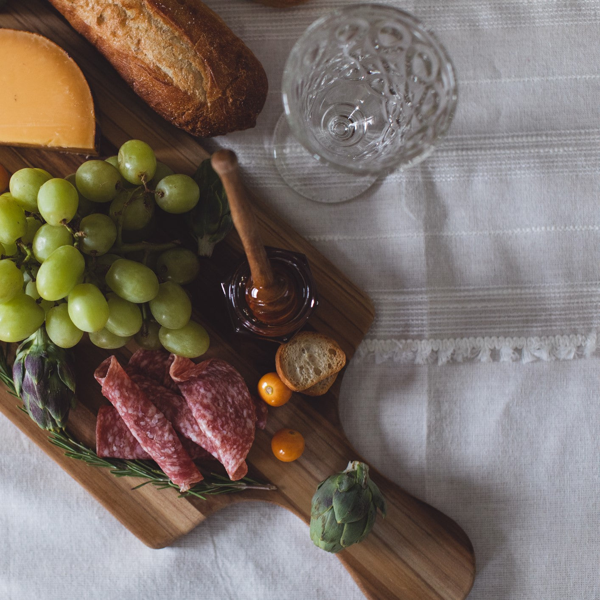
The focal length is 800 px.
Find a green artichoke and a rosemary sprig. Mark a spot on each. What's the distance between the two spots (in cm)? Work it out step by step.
Green artichoke: pixel (45, 380), depth: about 42.2 cm
Rosemary sprig: pixel (152, 470), depth: about 44.3 cm
Offset across the image: about 7.4 cm
Depth offset = 44.3 - 42.2 = 2.1 cm
Total distance = sqrt(offset across the image^2 + depth offset^2) = sqrt(7.4^2 + 2.1^2) = 7.7 cm
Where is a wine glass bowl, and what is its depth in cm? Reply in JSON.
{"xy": [367, 91], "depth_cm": 44.1}
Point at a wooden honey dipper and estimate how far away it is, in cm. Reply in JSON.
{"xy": [263, 277], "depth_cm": 37.2}
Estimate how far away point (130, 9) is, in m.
0.419
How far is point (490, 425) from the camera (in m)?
0.473
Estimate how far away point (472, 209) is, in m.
0.473
